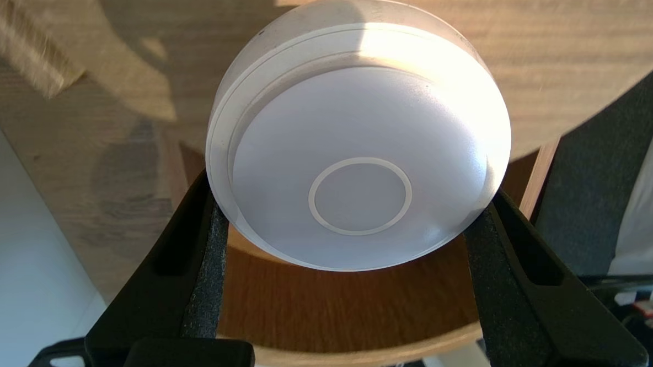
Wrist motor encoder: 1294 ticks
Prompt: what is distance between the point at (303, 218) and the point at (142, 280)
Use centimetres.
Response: 4.1

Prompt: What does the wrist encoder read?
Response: 1294 ticks

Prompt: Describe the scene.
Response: A dark two-fingered gripper holds a round, whitish object with a pale ring on its face. Behind it are brown wood-like surfaces, with sunlight and shadows falling across them. A dark area and something pale are visible at the right edge.

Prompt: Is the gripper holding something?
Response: Yes, it is.

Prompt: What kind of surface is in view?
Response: There are brown surfaces with a wood-like look.

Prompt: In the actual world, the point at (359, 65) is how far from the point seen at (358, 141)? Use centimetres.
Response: 1.7

